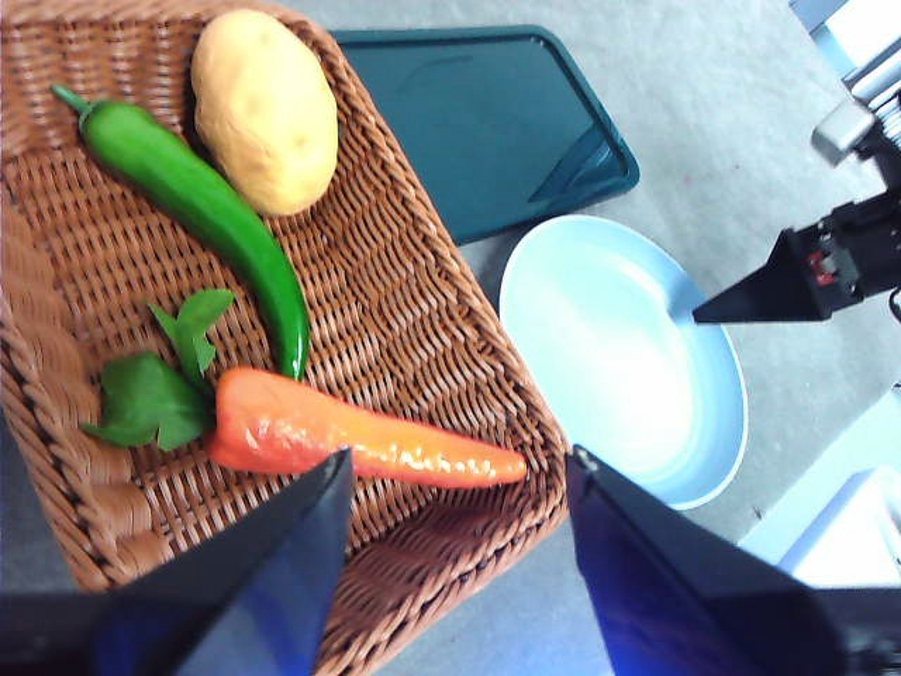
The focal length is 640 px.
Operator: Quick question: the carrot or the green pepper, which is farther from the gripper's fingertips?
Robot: green pepper
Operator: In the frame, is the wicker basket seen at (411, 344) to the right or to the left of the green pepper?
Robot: right
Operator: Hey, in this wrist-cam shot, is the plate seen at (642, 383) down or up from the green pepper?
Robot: down
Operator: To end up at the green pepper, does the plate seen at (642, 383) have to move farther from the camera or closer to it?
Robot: closer
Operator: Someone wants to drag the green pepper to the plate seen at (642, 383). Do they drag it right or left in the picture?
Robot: right
